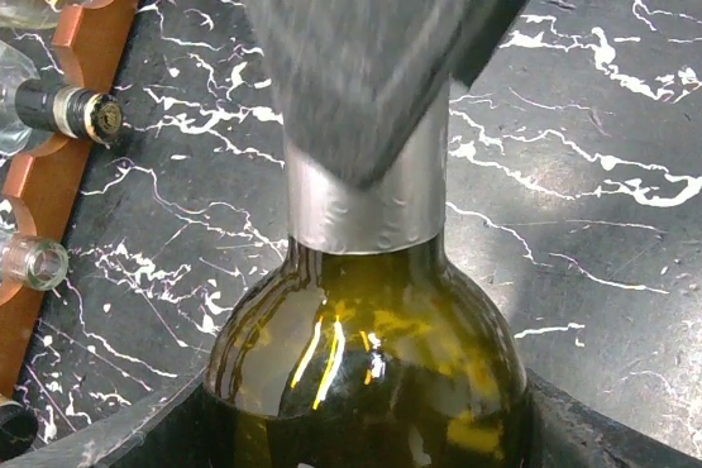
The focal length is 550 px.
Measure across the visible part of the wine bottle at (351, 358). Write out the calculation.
Physical span ≈ 6.3 cm
Opposite edges: (208, 371), (514, 344)
Apparent span = √((514 - 208)² + (371 - 344)²) = 307 px
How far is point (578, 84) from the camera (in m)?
0.270
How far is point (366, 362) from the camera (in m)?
0.095
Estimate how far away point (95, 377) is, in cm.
32.9
